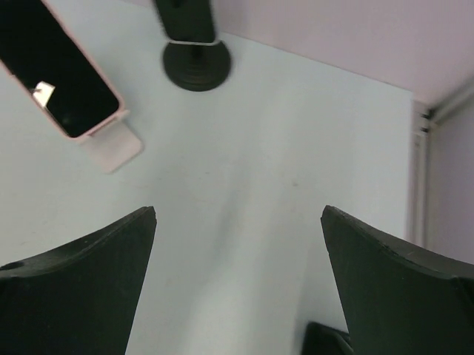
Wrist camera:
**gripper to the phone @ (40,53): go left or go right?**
Left

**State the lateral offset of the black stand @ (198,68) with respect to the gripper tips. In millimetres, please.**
64 mm to the left

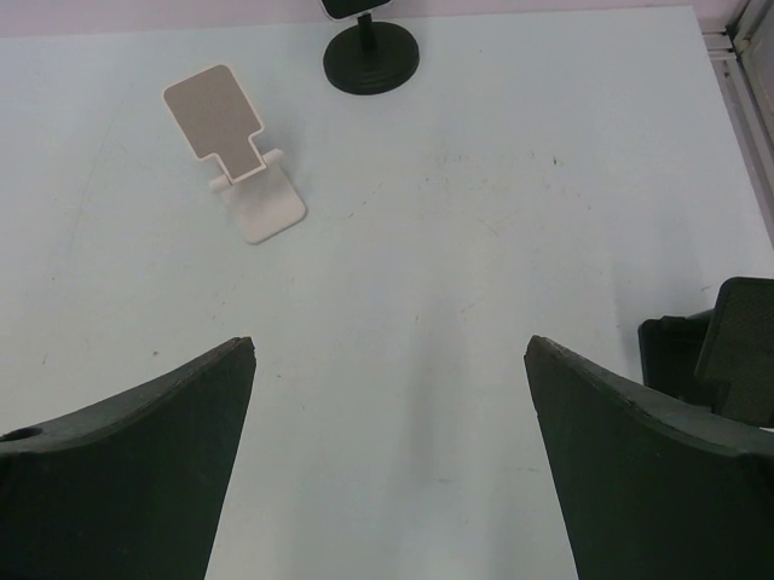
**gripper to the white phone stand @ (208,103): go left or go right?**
Left

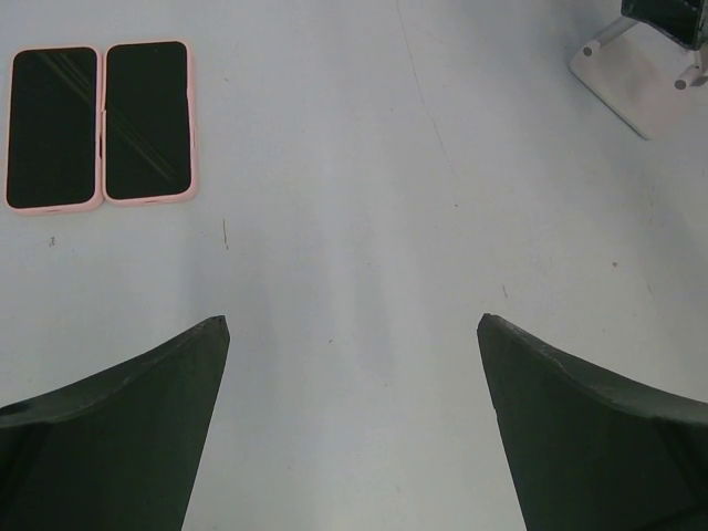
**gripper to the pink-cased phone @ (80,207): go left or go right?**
Left

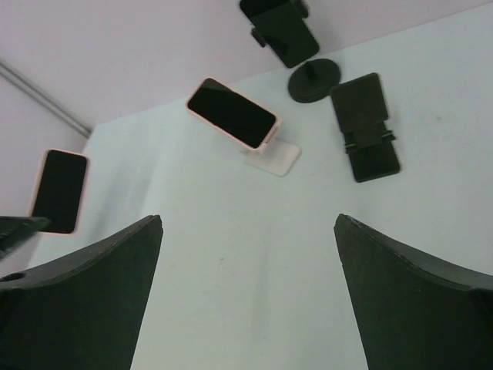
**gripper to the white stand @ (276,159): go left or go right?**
Right

